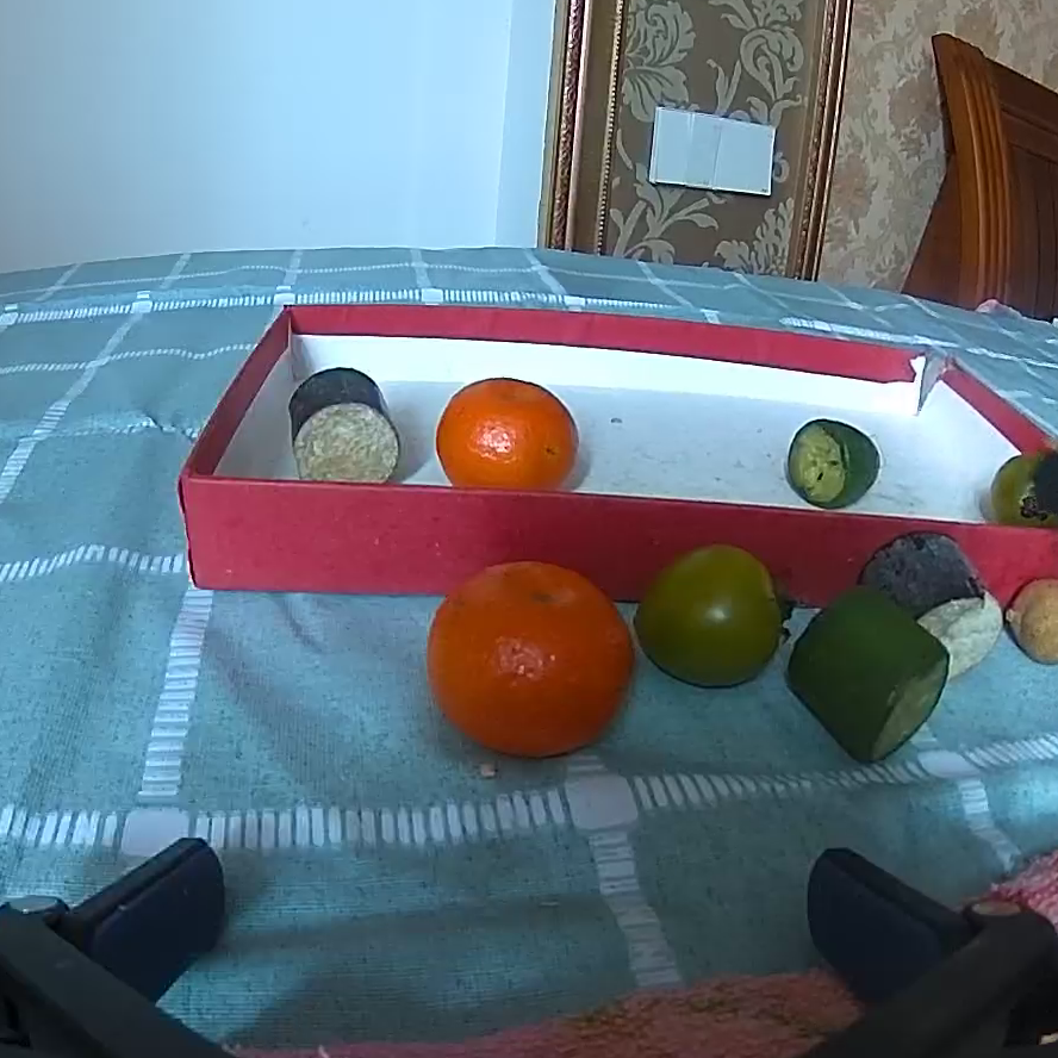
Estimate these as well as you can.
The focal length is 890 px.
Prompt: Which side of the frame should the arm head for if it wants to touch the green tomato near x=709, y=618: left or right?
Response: Right.

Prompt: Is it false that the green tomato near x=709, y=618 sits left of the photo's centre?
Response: Yes.

